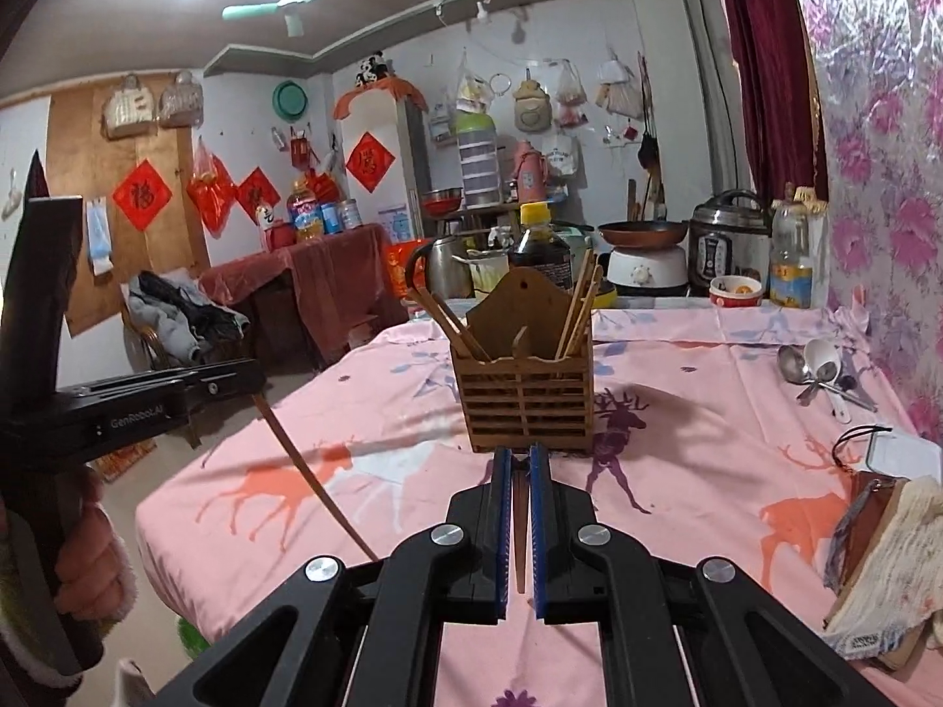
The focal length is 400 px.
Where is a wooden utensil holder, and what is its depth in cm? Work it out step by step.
Pixel: (519, 403)
Endpoints: (463, 412), (592, 385)
Apparent span = sqrt((592 - 463)^2 + (412 - 385)^2) = 132 px
Real span ≈ 14.8 cm
Distance from the camera = focal length * real span / apparent span = 400 * 14.8 / 132 = 44.8 cm
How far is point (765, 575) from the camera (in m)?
0.235
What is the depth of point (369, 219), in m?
2.587
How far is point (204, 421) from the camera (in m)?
1.676
